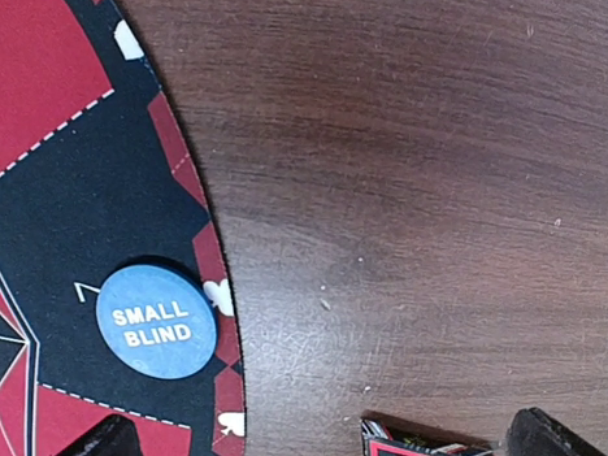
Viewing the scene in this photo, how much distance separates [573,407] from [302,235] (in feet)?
0.500

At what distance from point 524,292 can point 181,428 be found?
0.501ft

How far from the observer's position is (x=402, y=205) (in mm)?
147

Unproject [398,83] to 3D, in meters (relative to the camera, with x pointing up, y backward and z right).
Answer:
(0.047, -0.136, 0.031)

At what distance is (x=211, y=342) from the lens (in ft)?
0.518

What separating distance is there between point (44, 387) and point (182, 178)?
0.413 ft

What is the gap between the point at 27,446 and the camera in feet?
0.616

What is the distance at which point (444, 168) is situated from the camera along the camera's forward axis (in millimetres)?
143

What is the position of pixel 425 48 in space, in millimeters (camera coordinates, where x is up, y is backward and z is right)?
(59, -133, 40)

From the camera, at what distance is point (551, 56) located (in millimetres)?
130

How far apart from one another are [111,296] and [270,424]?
84mm

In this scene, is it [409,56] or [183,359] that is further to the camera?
[183,359]

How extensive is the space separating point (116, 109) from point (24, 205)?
5.7cm

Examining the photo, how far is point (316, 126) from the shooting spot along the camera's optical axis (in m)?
0.141

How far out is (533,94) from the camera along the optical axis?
13.5 centimetres

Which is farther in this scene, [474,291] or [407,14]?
[474,291]

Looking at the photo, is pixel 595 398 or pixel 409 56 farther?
pixel 595 398

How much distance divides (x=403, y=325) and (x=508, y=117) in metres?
0.084

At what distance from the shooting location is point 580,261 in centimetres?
15.0

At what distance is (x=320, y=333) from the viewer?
0.161m

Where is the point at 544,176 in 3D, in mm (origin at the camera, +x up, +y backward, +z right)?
(18, -142, 87)
